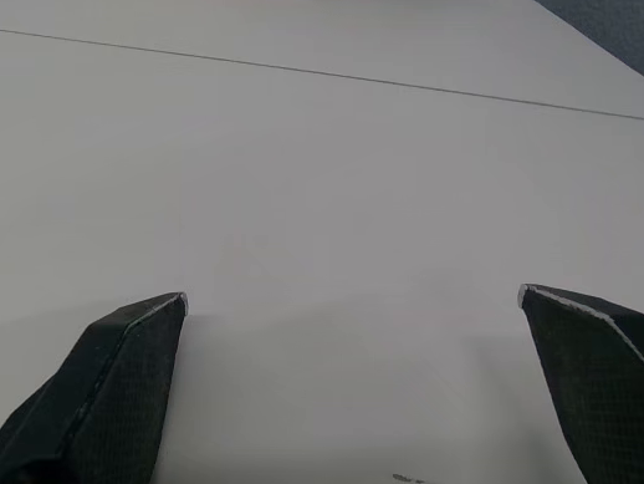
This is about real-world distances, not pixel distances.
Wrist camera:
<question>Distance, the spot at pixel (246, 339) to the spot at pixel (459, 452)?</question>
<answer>5.1 centimeters.</answer>
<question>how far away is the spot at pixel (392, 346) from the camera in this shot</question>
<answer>11.4 centimeters.</answer>
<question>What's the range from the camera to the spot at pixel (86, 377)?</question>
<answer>6.4 centimeters.</answer>
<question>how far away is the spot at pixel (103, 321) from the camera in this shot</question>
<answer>7.5 centimeters.</answer>
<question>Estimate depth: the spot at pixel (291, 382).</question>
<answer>10.3 centimeters.</answer>
